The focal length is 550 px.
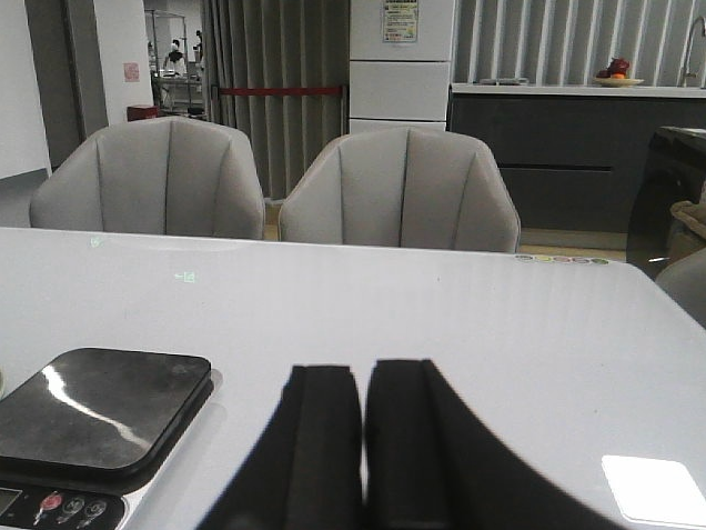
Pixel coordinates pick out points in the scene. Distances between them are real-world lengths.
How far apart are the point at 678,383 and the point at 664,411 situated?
0.194ft

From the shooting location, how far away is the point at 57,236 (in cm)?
92.5

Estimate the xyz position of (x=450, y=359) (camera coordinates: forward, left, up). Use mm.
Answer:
(554, -98, -95)

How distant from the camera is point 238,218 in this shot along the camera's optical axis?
112.0 centimetres

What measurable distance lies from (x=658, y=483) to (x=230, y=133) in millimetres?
1043

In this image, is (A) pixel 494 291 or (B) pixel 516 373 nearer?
(B) pixel 516 373

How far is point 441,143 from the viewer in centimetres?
114.4

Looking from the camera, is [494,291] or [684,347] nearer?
[684,347]

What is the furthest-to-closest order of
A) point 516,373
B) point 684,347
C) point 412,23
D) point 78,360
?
point 412,23, point 684,347, point 516,373, point 78,360

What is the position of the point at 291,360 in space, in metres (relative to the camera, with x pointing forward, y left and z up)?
(0.546, 0.061, -0.095)

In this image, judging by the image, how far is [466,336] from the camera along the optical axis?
60.4cm

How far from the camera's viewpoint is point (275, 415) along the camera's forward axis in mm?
105

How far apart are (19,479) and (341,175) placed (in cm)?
88.8

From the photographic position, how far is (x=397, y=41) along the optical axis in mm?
2981

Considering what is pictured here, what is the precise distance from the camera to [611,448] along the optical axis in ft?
1.417

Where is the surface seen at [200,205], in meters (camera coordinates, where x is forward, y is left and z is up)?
(1.190, 0.333, 0.131)

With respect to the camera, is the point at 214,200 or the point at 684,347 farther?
the point at 214,200

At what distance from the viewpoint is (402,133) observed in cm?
117.9

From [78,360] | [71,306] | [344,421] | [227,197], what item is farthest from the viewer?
[227,197]

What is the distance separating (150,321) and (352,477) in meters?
0.588

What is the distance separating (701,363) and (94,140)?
1.162 metres

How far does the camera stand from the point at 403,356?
21.98 inches

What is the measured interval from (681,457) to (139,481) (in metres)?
0.390
